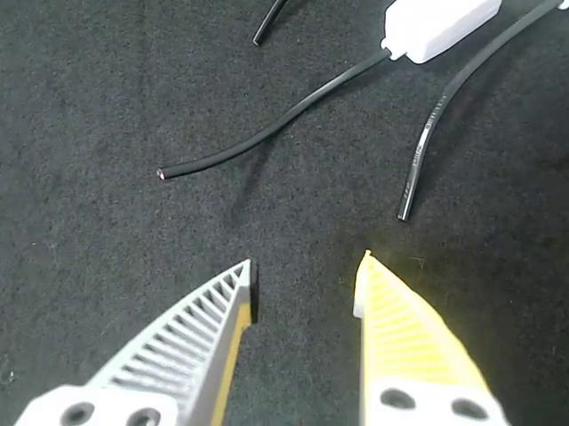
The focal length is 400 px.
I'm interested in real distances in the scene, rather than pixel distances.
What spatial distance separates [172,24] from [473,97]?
170 mm

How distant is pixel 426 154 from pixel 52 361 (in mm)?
190

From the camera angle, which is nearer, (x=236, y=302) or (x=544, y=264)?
(x=236, y=302)

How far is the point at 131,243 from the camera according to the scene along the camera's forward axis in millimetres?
194

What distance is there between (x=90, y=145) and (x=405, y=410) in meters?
0.205

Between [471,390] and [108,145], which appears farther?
[108,145]

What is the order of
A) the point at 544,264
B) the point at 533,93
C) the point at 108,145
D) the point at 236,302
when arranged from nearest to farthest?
1. the point at 236,302
2. the point at 544,264
3. the point at 533,93
4. the point at 108,145

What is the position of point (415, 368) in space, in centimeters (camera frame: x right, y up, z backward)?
(2.9, -3.3, -8.5)

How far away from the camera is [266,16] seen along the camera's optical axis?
219 millimetres

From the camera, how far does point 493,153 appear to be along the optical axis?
0.171 metres

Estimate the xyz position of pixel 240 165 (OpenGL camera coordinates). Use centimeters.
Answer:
(-1.6, 2.1, -19.6)

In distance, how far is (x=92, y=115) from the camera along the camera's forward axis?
227 millimetres

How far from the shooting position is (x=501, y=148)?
171mm

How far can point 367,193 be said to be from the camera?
6.98 inches

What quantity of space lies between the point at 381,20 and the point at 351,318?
14.8 centimetres

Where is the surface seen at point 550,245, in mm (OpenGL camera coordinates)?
(106, -14, -155)

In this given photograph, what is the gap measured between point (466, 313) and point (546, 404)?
38 millimetres

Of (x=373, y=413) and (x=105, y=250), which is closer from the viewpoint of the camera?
(x=373, y=413)

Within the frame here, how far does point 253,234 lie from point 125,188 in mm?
73

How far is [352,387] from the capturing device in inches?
6.03

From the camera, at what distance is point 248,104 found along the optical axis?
207 mm

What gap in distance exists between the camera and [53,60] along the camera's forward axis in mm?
248

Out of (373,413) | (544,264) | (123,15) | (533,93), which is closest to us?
(373,413)
